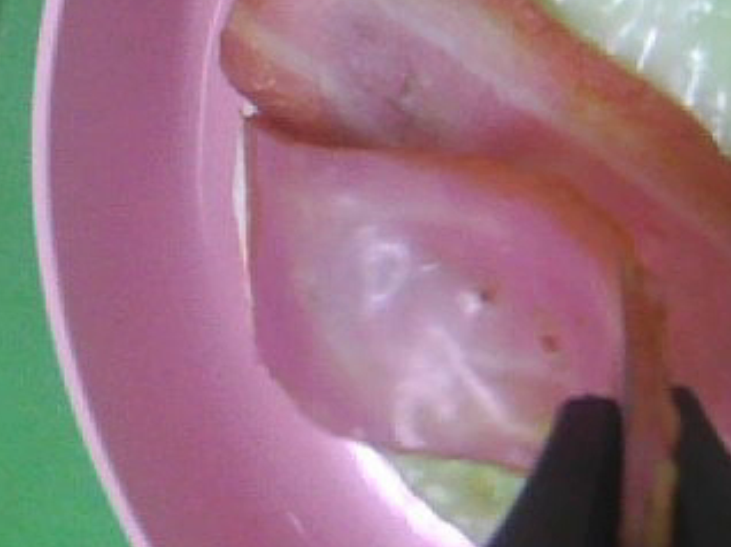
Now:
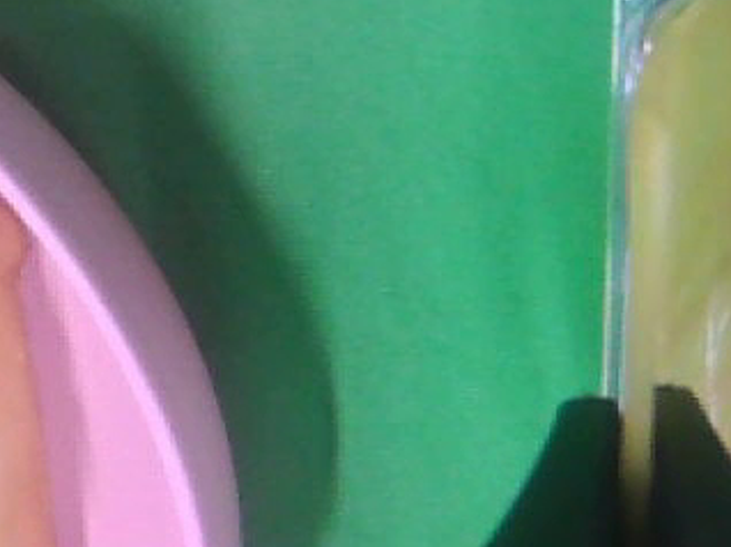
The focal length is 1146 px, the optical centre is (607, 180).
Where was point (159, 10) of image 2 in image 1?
out of view
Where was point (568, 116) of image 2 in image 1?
out of view
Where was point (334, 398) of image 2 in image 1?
out of view
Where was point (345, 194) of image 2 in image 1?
out of view
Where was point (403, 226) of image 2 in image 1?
out of view
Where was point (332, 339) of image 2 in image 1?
out of view
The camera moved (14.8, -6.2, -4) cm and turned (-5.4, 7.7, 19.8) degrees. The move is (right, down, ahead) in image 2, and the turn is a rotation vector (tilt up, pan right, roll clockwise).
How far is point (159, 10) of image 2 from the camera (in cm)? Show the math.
Match in image 1: out of view, so can't triangulate
Depth ~ 19.2 cm
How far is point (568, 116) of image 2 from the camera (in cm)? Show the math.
Match in image 1: out of view, so can't triangulate
Depth ~ 18.7 cm
